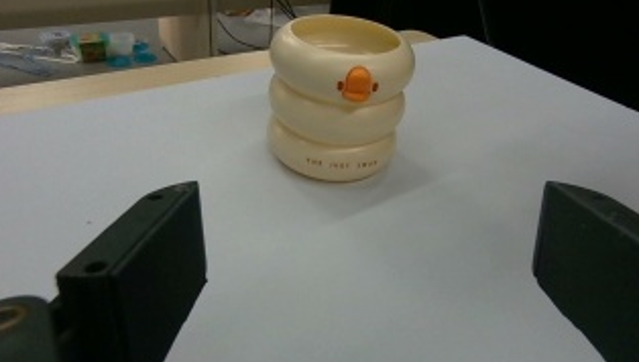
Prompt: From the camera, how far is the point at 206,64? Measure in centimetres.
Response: 53.4

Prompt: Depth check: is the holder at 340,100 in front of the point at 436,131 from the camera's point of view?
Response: Yes

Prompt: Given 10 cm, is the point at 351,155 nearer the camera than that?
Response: No

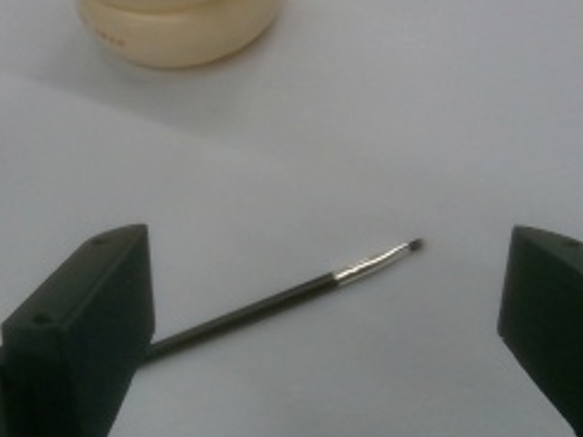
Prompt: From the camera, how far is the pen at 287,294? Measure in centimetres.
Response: 18.3

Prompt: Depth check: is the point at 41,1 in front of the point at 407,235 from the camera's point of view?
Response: No

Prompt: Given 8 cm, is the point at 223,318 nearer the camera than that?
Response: No

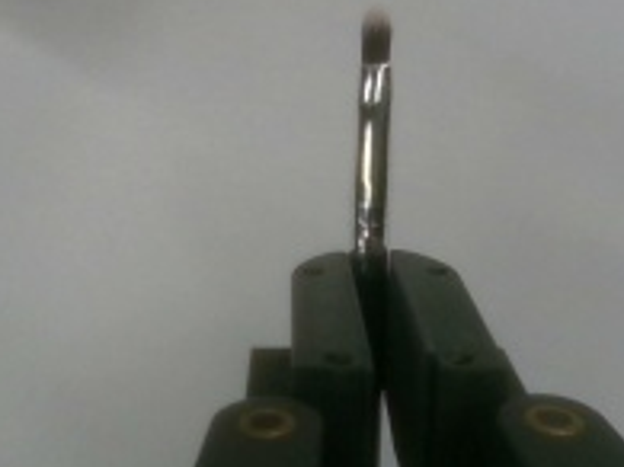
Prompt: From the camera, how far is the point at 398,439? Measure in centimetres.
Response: 9.0

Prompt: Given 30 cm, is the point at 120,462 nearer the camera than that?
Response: Yes

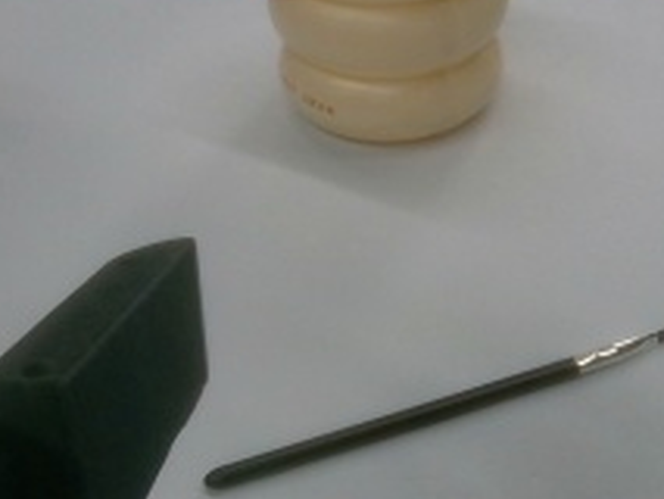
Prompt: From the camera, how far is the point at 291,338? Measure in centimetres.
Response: 22.9

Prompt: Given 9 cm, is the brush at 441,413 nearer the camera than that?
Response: No

